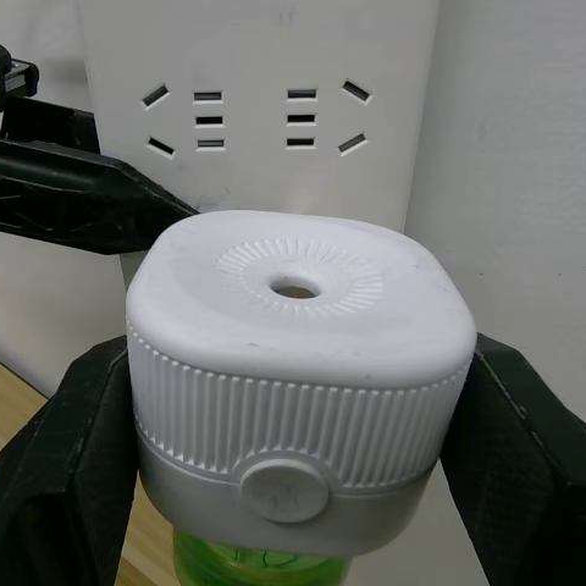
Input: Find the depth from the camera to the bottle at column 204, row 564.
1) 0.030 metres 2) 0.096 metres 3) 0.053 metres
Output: 2) 0.096 metres
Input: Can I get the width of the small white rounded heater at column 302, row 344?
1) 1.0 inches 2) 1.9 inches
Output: 2) 1.9 inches
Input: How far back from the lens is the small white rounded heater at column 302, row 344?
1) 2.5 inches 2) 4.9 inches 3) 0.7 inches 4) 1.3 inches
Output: 1) 2.5 inches
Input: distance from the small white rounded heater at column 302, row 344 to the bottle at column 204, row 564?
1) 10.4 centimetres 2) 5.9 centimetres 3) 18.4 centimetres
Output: 2) 5.9 centimetres
